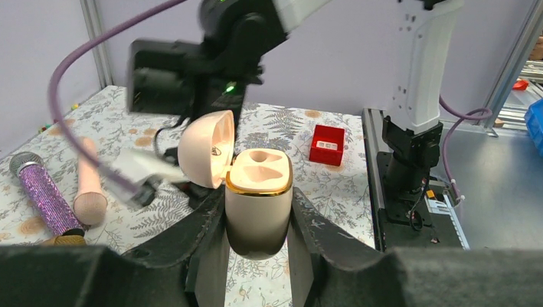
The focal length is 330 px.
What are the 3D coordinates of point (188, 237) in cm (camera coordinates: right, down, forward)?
(-2.2, 2.2, 8.6)

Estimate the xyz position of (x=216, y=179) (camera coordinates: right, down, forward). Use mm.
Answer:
(-19, 9, 110)

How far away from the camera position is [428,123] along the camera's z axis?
0.497 meters

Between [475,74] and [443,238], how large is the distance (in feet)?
1.547

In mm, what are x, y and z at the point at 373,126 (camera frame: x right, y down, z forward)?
(247, -65, 806)

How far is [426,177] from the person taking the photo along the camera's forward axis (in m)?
0.571

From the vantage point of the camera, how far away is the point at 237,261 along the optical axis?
0.467 metres

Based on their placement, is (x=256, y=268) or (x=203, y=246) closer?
(x=203, y=246)

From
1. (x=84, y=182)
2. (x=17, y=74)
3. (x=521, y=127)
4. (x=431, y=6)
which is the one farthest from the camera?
(x=521, y=127)

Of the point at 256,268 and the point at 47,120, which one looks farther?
the point at 47,120

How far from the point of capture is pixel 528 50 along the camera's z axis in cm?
72.8

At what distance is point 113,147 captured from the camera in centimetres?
67.5

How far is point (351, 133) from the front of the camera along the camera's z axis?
776mm

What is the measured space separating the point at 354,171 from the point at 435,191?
0.150 m

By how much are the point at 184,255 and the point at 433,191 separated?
0.633 meters

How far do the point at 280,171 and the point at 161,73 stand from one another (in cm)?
23.2

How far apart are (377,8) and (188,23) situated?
0.458m

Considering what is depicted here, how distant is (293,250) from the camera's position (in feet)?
0.363

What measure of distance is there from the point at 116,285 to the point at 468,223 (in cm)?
62.5

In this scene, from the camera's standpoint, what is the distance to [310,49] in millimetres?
815

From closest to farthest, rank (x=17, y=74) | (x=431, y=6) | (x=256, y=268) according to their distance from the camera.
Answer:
1. (x=431, y=6)
2. (x=256, y=268)
3. (x=17, y=74)

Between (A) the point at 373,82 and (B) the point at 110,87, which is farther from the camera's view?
(B) the point at 110,87

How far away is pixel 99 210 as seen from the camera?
49.1 cm
